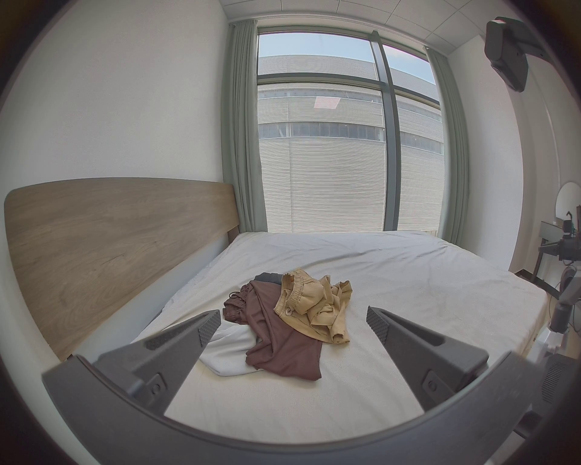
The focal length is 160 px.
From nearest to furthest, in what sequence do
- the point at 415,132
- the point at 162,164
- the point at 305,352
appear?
the point at 305,352 < the point at 162,164 < the point at 415,132

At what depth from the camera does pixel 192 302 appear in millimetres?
500

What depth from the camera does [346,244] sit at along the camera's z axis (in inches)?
44.38

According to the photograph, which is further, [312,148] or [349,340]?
[312,148]

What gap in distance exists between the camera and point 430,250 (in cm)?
91.0

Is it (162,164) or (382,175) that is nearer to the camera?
(162,164)

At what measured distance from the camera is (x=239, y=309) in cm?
45.3

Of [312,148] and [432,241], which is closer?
[432,241]

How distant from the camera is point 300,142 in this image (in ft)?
4.67

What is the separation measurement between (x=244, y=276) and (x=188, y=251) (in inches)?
12.58

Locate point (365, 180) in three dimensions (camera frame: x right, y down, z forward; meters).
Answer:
(0.794, -0.552, 1.512)

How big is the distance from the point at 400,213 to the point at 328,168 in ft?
3.04

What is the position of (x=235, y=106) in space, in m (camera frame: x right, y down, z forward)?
(-0.502, -1.167, 1.151)

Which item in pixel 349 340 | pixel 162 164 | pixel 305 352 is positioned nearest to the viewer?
pixel 305 352

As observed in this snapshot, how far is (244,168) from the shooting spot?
4.341 ft

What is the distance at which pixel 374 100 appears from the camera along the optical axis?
50.42 inches

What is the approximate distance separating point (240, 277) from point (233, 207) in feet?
2.78

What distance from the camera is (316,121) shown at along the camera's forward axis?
1369 millimetres

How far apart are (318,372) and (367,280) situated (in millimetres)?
493

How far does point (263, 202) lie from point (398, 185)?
1393 mm

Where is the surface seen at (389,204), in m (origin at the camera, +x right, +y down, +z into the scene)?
(1.077, -0.303, 1.504)

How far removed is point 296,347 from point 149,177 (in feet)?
2.58

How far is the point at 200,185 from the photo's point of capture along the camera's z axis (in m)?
0.87
